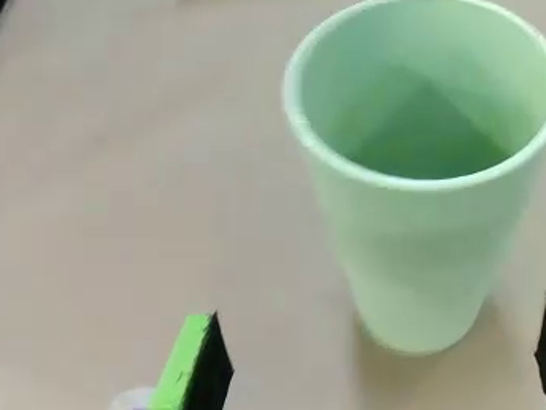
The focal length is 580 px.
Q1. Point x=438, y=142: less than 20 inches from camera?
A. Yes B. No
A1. A

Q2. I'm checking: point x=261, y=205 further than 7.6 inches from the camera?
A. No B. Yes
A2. B

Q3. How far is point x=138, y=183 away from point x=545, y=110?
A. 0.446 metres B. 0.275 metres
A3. B

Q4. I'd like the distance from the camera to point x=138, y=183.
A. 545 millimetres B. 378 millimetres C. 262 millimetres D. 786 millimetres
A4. B

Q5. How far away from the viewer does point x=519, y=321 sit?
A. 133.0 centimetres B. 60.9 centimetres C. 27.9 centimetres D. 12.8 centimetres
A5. C

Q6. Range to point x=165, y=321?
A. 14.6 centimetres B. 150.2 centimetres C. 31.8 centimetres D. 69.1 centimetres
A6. C

